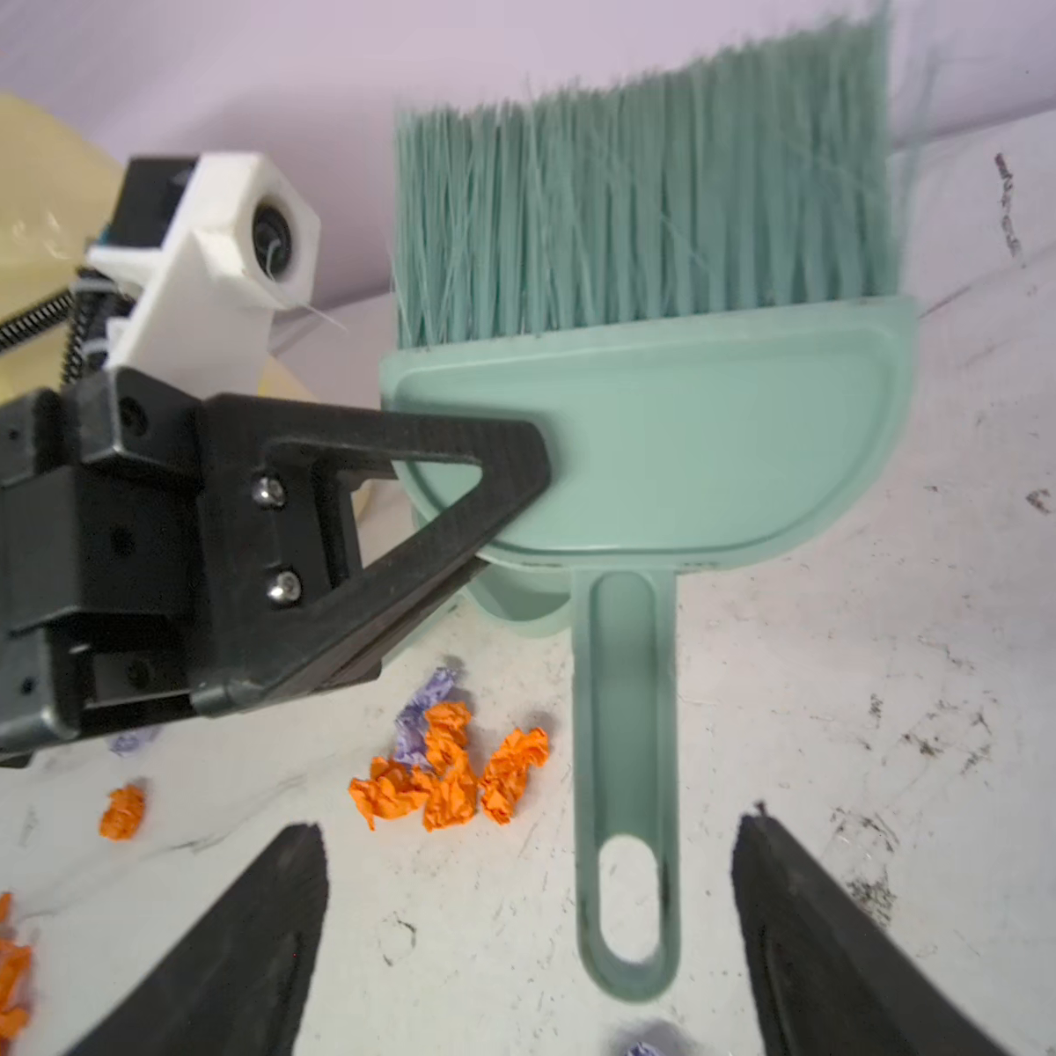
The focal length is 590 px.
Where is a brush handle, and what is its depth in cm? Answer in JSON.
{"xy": [623, 603], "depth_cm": 13.1}
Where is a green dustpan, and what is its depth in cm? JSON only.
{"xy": [722, 427], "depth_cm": 12.8}
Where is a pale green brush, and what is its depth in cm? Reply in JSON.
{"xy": [634, 236], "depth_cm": 13.6}
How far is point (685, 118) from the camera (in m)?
0.136
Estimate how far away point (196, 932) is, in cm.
7.1
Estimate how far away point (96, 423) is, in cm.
11.6
